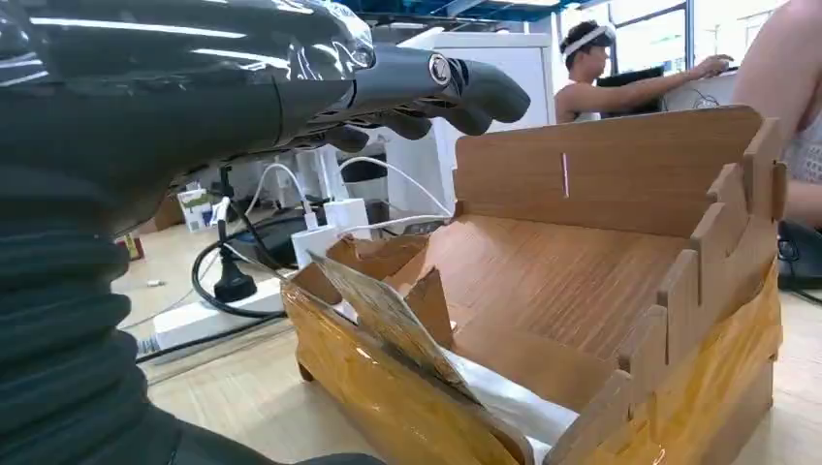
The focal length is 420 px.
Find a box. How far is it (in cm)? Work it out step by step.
Position in the image: (543, 286)
Edge pixels: (285, 286), (775, 286)
Apparent size = 775 − 285 = 490 px
True size ≈ 23.8 cm
Depth = focal length × true size ÷ apparent size = 420 × 23.8 ÷ 490 = 20.4 cm
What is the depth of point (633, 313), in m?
0.184
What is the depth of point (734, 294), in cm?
15.0
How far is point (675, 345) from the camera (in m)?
0.125
